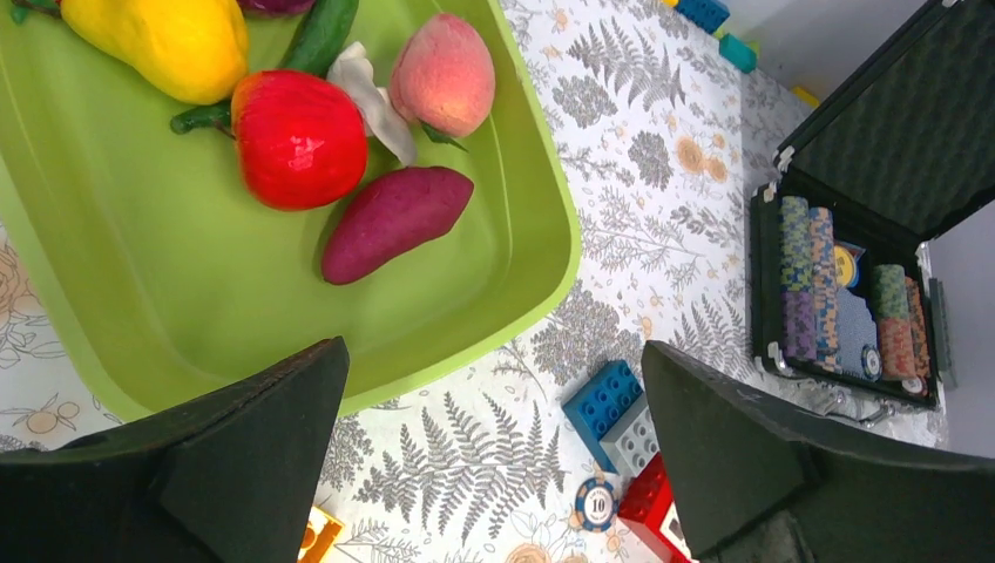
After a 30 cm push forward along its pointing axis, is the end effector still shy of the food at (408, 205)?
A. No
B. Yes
A.
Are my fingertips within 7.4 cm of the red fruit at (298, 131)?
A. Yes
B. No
B.
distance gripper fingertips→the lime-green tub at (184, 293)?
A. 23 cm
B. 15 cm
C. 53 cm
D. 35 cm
A.
